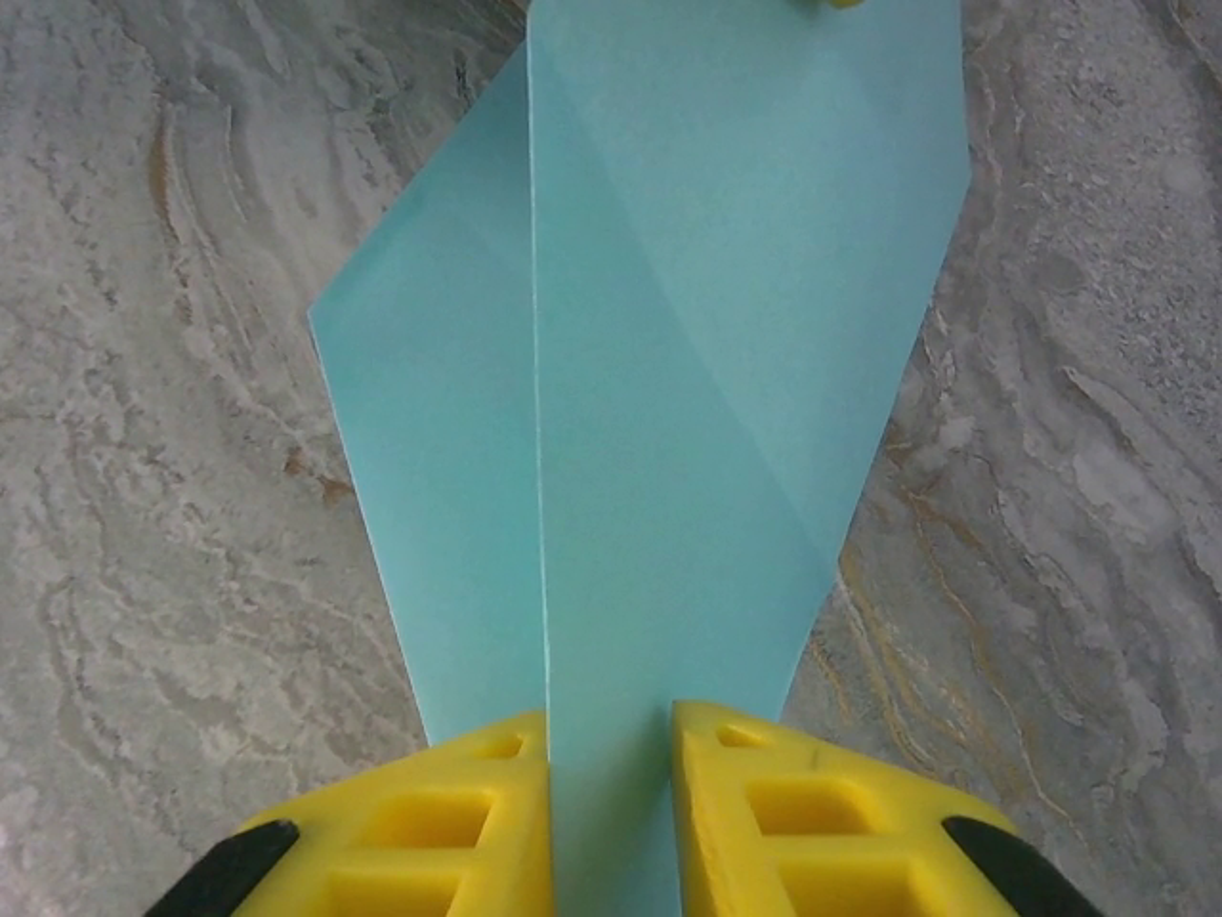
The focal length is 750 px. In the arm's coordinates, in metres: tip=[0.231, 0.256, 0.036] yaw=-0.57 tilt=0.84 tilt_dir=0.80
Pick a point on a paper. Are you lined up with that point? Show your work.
Paper: pixel (701, 277)
Going straight down, the gripper lands at: (622, 741)
Error right in the image ≈ 0.004 m
Error up in the image ≈ 0.050 m
Image right, in the arm's axes = (cos(yaw), sin(yaw)) = (cos(-0.57), sin(-0.57)) = (0.842, -0.540)
Image up, in the arm's axes = (-sin(yaw), cos(yaw)) = (0.540, 0.842)
Move = error right * image right + error up * image up = 0.004 * (0.842, -0.540) + 0.050 * (0.540, 0.842) = (0.030, 0.040) m
New position = tip + move = (0.231, 0.256) + (0.030, 0.040) = (0.261, 0.296) m
Distance to move = sqrt(0.030^2 + 0.040^2) = 0.050 m
Lined up (within 0.02 m)? 0.050 >= 0.02, so no
